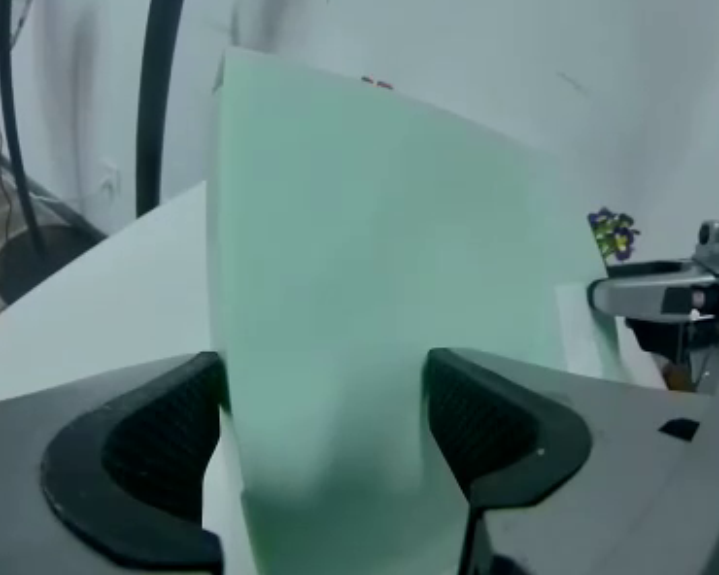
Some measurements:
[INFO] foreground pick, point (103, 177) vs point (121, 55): point (121, 55)
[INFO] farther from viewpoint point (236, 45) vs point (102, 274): point (236, 45)
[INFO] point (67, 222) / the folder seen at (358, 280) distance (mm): 1437
